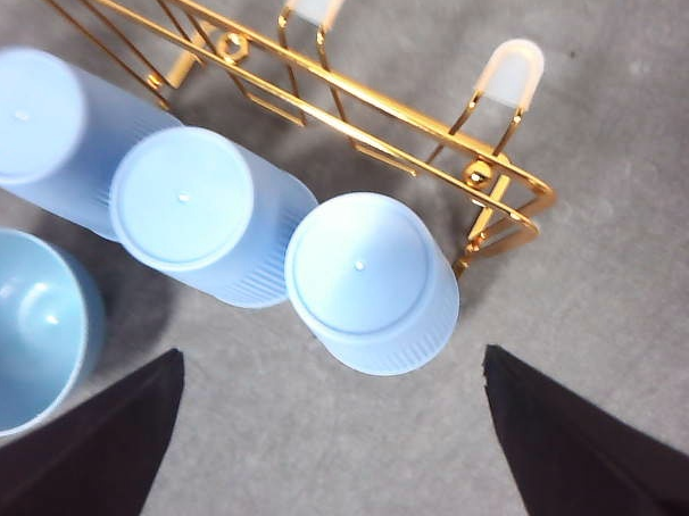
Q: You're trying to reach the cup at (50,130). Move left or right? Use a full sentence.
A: To center on the cup at (50,130), the arm must translate left.
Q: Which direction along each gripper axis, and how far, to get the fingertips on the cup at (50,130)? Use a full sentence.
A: Shift 11.2 centimetres to the left, 4.0 centimetres up and 10.1 centimetres forward.
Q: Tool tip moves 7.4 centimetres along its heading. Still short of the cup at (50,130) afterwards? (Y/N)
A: Y
